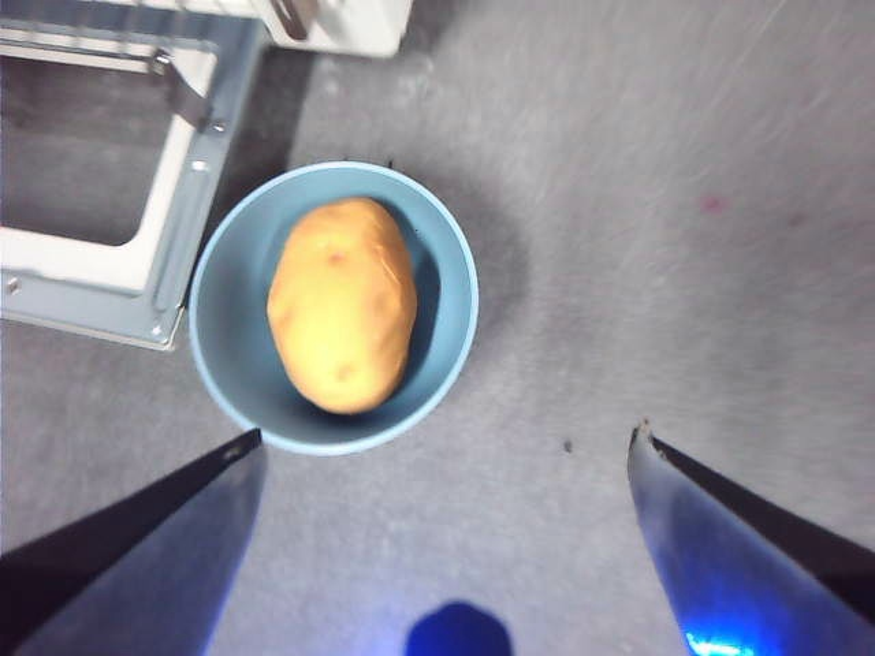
Between the potato and the blue bowl @ (233, 345), the bigger one in real life is the blue bowl.
In the camera's frame, moving the blue bowl @ (233, 345) to where the potato @ (342, 299) is takes 2.0 inches right, 0.8 inches up and 0.8 inches back.
